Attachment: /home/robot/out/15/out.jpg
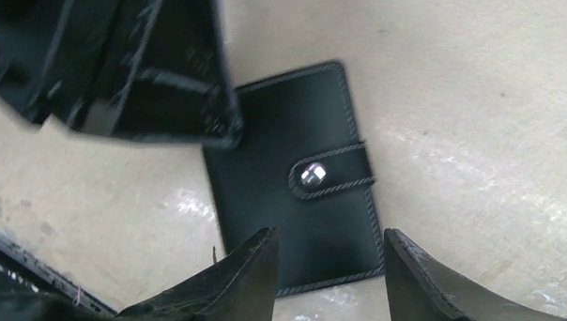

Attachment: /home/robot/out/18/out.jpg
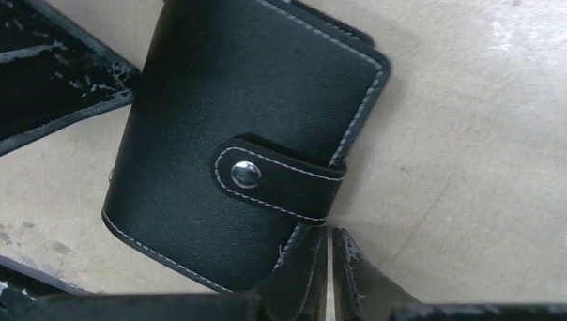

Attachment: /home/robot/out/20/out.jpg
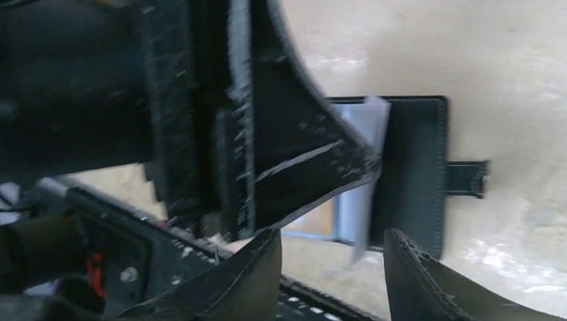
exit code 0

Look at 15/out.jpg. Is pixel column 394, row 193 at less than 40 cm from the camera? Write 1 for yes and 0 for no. 1
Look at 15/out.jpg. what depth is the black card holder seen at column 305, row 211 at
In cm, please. That's 20.0 cm.
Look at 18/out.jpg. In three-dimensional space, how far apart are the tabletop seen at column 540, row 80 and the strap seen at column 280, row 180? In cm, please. I'd say 8.8 cm.
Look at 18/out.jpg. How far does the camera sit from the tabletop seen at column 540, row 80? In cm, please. Roughly 11.9 cm from the viewpoint.
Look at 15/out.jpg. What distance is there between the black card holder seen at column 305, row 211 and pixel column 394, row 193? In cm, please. Straight line: 4.6 cm.
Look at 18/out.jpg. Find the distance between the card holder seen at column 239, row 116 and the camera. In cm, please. The card holder seen at column 239, row 116 sits about 13.5 cm away.
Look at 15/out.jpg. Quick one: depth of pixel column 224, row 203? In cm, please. The camera is 21.0 cm from pixel column 224, row 203.
